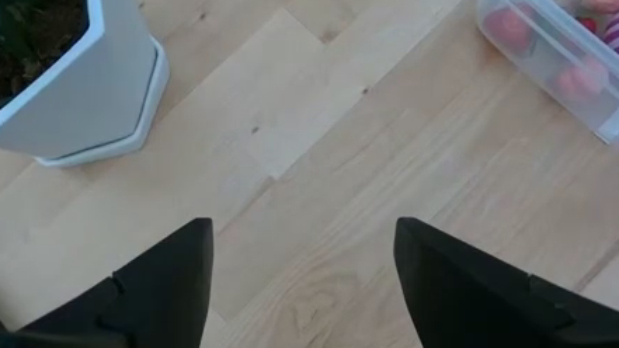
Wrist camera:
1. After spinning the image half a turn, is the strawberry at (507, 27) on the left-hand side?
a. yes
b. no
a. yes
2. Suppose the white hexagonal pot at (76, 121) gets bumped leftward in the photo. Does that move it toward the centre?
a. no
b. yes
a. no
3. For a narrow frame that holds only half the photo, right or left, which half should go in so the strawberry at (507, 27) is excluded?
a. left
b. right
a. left
